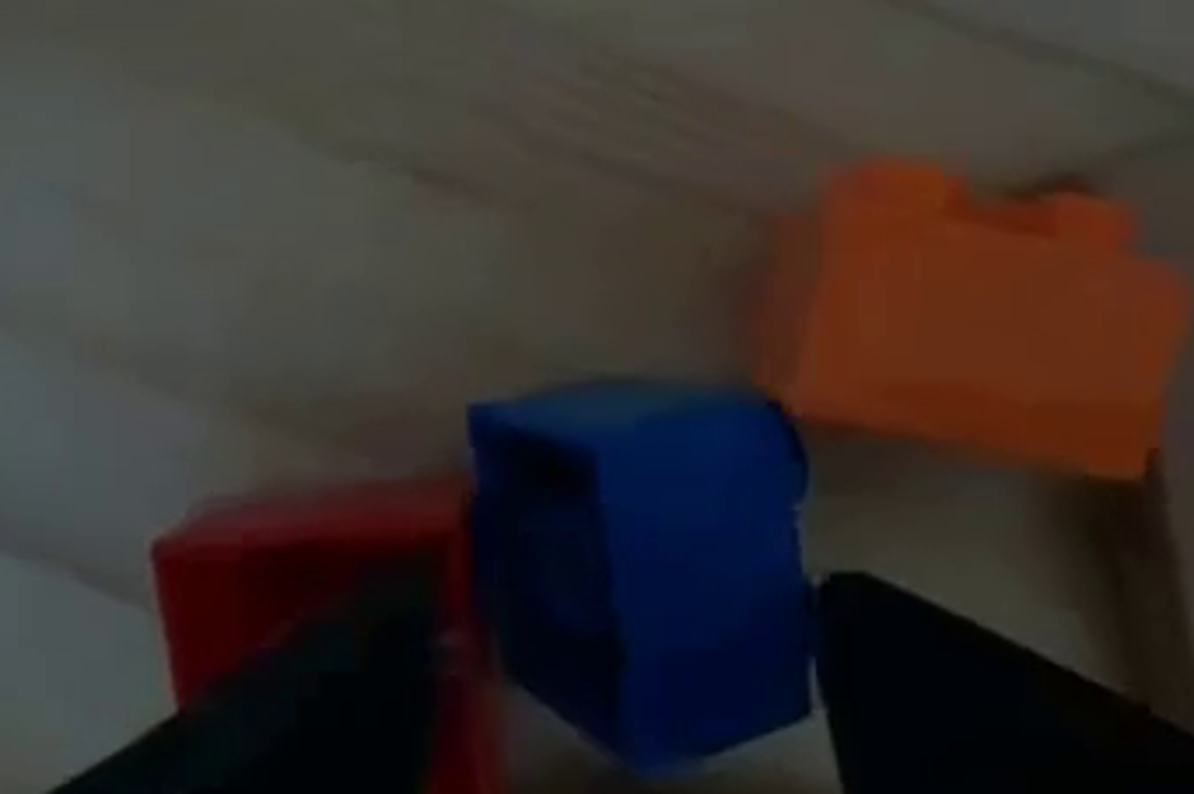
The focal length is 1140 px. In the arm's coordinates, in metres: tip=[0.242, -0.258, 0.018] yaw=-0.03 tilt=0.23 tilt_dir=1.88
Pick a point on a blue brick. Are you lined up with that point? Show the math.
Blue brick: at (635, 568)
Spot straight below the gripper: (642, 605)
Offset right in the image ≈ -0.001 m
Offset up in the image ≈ 0.006 m
Image right, in the arm's axes = (cos(yaw), sin(yaw)) = (cos(-0.03), sin(-0.03)) = (1.000, -0.030)
Image up, in the arm's axes = (-sin(yaw), cos(yaw)) = (0.030, 1.000)
Move = offset right × image right + offset up × image up = -0.001 × (1.000, -0.030) + 0.006 × (0.030, 1.000) = (-0.001, 0.006) m
New position = tip + move = (0.242, -0.258) + (-0.001, 0.006) = (0.241, -0.252) m
Distance to move = √((-0.001)² + 0.006²) = 0.006 m
Lined up (within 0.02 m)? 0.006 < 0.02, so yes
